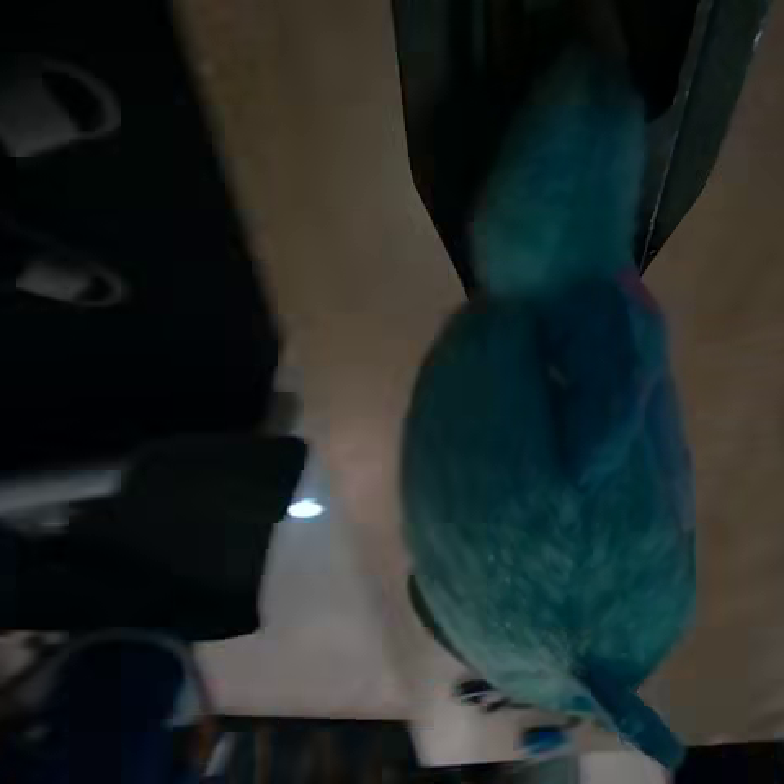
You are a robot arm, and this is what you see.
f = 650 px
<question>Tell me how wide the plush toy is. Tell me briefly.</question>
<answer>1.2 inches or so.</answer>
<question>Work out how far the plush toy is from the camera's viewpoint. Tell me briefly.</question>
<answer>2.6 inches, roughly.</answer>
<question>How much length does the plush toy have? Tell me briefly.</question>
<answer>Estimated 2.8 inches.</answer>
